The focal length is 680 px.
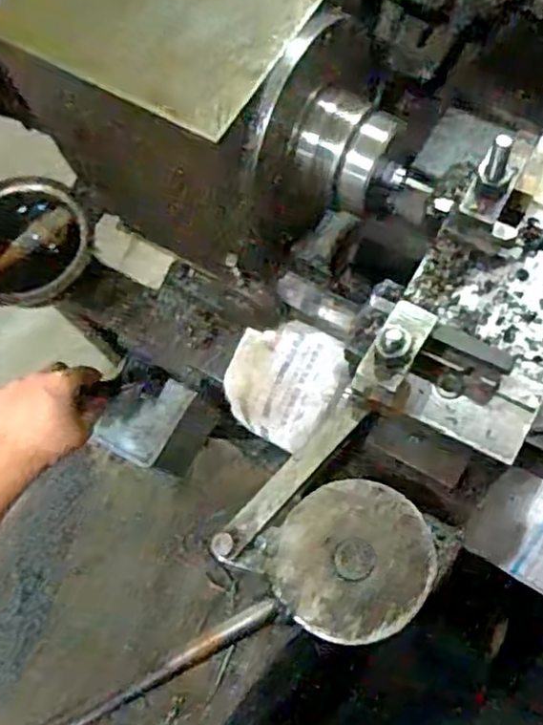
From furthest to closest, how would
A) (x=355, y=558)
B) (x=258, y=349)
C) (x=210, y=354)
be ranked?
1. (x=210, y=354)
2. (x=258, y=349)
3. (x=355, y=558)

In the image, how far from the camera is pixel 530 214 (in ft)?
1.477

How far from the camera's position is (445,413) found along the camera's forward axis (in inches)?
16.29

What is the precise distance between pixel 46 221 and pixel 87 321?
0.101 m

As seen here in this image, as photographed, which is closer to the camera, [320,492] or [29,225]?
[320,492]

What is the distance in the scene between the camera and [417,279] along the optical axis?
0.448 metres

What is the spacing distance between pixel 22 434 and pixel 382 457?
0.283m

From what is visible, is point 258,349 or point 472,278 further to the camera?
point 258,349

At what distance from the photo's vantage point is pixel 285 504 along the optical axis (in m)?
0.433

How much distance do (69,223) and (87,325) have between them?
0.100 m

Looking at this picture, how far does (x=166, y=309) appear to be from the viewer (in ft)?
2.321

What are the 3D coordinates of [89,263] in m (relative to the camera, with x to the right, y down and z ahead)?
(-0.171, -0.094, 0.690)

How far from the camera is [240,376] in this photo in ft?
2.161

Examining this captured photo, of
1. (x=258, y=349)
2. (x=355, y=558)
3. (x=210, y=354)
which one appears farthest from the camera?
(x=210, y=354)

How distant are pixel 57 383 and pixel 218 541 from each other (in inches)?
9.68

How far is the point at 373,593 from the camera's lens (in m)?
0.407

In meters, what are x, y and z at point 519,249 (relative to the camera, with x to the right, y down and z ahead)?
(0.167, -0.075, 0.442)

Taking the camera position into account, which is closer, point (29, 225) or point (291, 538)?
point (291, 538)

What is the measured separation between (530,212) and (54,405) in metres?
0.401

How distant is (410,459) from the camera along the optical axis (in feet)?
1.454

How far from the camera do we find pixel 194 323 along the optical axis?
0.704 m

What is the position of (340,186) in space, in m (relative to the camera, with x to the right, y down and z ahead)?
(0.046, -0.112, 0.442)

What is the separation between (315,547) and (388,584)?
0.052m
